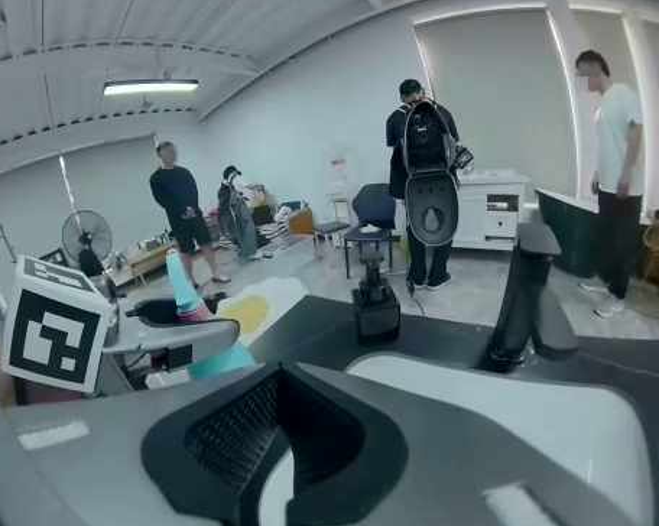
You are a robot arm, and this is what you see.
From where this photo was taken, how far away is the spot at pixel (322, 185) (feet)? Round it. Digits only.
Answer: 10
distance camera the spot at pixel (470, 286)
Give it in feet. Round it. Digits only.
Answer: 5
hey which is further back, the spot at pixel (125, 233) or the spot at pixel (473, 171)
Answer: spot at pixel (125, 233)
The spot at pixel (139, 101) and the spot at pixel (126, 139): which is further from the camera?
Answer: spot at pixel (126, 139)
